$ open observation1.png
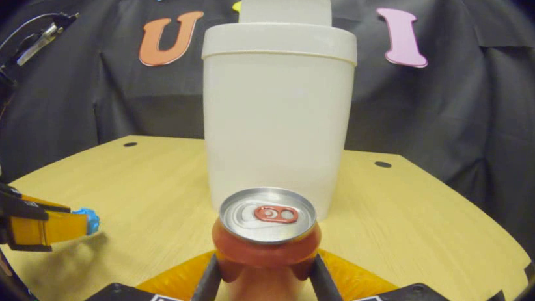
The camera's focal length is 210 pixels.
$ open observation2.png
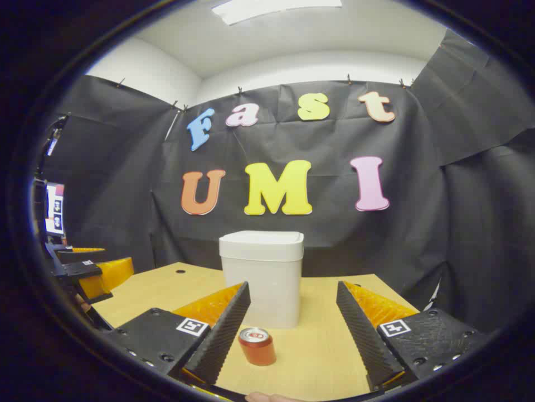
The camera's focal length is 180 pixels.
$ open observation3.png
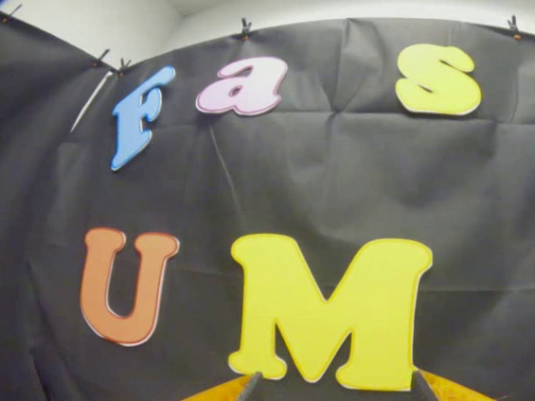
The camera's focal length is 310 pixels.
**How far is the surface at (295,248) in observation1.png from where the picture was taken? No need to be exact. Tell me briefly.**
Estimated at 91 mm.

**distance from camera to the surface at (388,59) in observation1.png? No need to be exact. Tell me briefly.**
Maybe 572 mm.

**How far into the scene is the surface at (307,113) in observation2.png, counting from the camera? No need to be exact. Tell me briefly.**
Roughly 934 mm.

